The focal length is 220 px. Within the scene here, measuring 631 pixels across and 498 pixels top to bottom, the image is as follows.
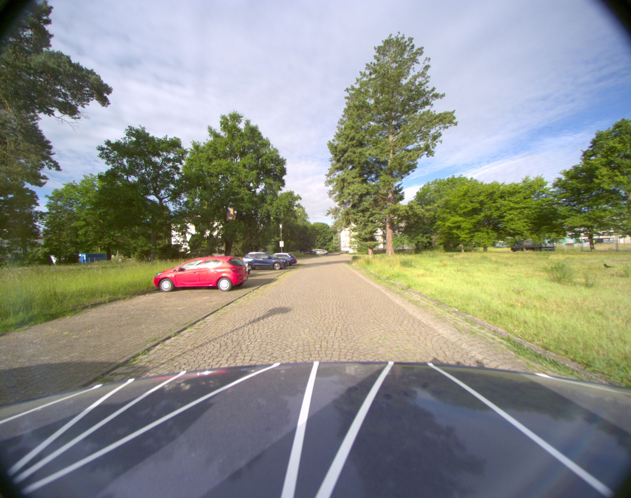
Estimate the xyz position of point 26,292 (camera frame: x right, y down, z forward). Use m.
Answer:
(-8.40, 1.19, 6.41)

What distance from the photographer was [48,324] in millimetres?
5747

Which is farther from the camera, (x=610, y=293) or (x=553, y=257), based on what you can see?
(x=553, y=257)

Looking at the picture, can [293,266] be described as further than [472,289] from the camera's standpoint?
Yes

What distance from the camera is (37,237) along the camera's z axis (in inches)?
1451

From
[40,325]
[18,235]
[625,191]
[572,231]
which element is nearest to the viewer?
[40,325]

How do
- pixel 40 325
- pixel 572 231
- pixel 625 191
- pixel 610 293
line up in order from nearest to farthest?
pixel 40 325 < pixel 610 293 < pixel 625 191 < pixel 572 231

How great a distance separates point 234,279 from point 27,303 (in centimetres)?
555

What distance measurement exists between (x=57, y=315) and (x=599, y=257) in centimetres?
3176

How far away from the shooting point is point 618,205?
21259 mm

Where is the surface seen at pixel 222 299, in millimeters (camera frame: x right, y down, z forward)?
(-3598, 1828, 8437)

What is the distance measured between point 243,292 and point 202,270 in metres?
1.95

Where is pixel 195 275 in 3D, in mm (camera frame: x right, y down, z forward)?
(-5070, 1016, 9290)

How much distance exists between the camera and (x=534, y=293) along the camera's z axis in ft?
23.2

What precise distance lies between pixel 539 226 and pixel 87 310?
138 ft

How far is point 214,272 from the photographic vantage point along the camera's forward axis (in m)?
9.32

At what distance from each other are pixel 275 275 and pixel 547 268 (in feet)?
54.5

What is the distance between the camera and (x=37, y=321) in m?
5.66

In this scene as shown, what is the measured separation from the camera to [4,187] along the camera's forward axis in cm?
1502

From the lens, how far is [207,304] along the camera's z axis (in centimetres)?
775

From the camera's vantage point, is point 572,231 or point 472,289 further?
point 572,231

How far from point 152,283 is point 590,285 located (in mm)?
16572

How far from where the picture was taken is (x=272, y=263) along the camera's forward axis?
19527mm
